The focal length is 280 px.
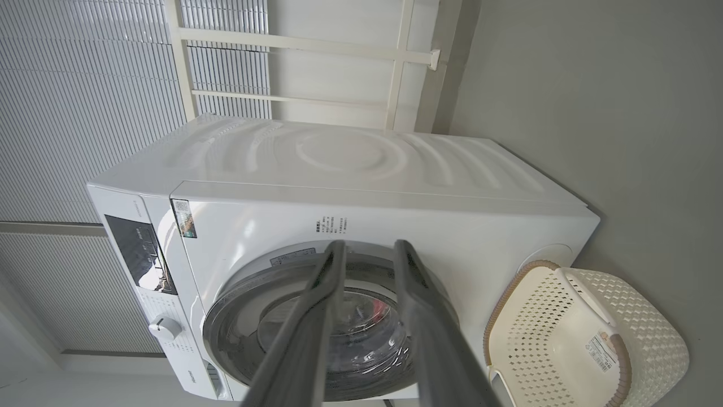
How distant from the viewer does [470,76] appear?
1.034m

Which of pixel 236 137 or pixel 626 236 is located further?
pixel 236 137

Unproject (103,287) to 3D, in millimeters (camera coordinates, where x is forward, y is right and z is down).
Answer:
(1683, -1615, 380)

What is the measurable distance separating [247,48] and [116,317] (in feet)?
6.291

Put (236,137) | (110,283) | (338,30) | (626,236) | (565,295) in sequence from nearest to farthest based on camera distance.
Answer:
(626,236) < (565,295) < (236,137) < (338,30) < (110,283)

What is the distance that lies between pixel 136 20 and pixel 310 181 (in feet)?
4.290

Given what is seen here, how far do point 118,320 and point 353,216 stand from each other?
7.383ft

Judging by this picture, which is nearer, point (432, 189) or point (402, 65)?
point (432, 189)

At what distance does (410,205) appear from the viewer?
17.34 inches

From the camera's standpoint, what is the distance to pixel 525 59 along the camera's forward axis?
72.6 centimetres

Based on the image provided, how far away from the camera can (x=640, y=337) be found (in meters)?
0.341

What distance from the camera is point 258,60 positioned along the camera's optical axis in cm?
119.6

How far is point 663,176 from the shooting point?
401mm

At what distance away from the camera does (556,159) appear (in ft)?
2.014

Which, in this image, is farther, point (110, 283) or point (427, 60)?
point (110, 283)

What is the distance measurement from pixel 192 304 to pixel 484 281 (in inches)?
21.76

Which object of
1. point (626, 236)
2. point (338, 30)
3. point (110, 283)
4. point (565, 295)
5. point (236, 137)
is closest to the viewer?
point (626, 236)

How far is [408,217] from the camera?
17.29 inches

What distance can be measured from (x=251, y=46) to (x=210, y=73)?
22.1 centimetres

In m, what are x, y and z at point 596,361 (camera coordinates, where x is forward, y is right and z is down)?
(0.495, 0.435, 0.249)

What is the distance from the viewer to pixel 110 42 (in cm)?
112.2

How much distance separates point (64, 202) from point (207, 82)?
3.583 ft

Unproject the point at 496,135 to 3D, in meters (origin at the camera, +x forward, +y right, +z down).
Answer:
(0.853, 0.420, -0.283)
